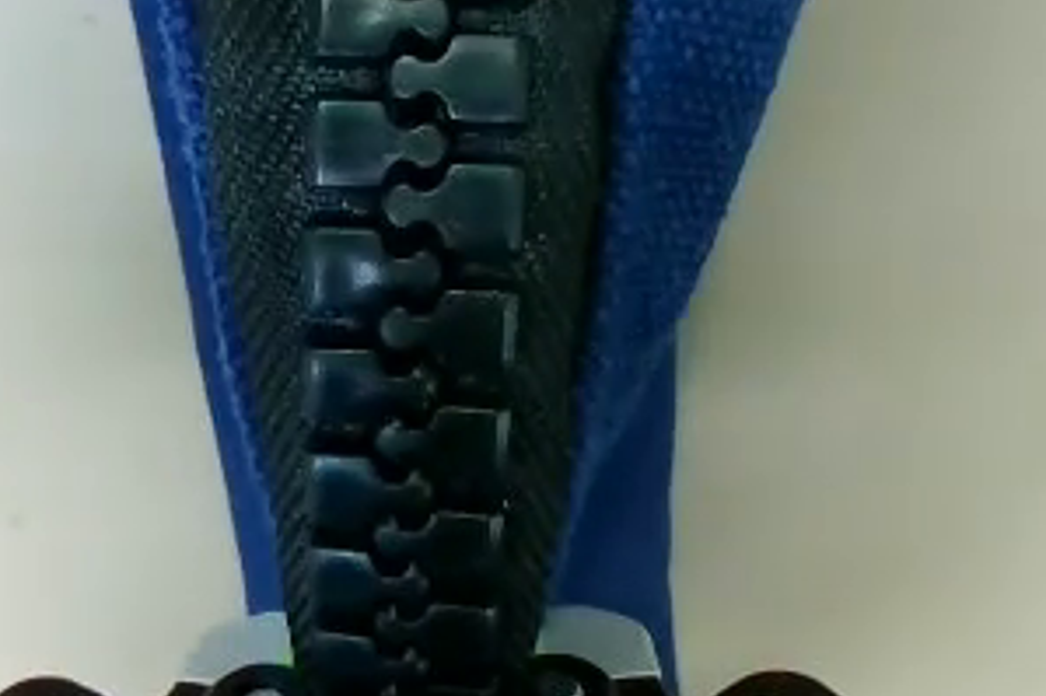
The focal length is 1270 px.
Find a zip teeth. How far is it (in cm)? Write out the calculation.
Position in the image: (411, 260)
Edges: (308, 435), (504, 444)
Apparent size = √((504 - 308)² + (444 - 435)²) = 196 px
Physical size ≈ 1.3 cm
Depth = focal length × physical size / apparent size = 1270 × 1.3 / 196 = 8.4 cm
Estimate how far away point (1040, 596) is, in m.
0.238
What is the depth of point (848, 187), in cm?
19.5
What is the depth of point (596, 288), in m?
0.089
